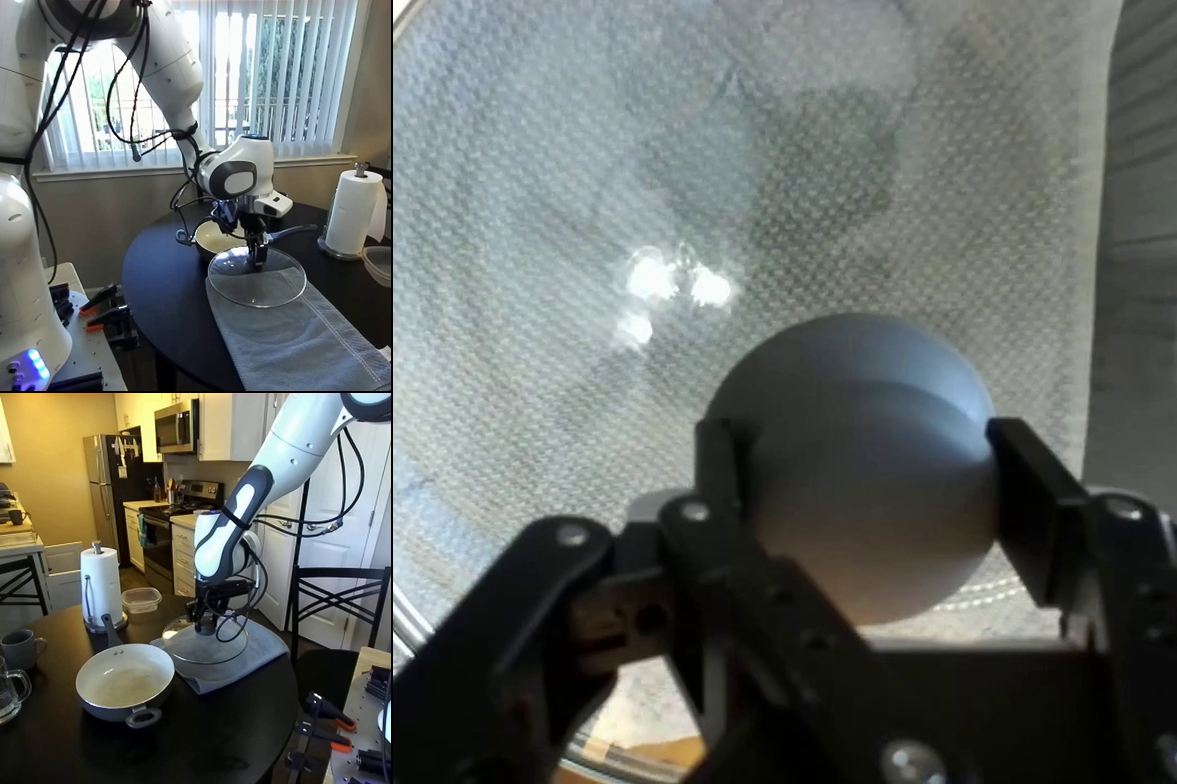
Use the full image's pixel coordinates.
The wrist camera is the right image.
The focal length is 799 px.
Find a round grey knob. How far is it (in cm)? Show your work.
Position in the image: (862, 409)
Edges: (816, 318), (920, 612)
Size in the image = √((920 - 816)² + (612 - 318)²) = 312 px
True size ≈ 6.0 cm
Distance = focal length · true size / size in the image = 799 · 6.0 / 312 = 15.4 cm
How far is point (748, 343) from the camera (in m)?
0.29
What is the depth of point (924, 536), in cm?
14.4
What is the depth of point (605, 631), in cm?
11.5
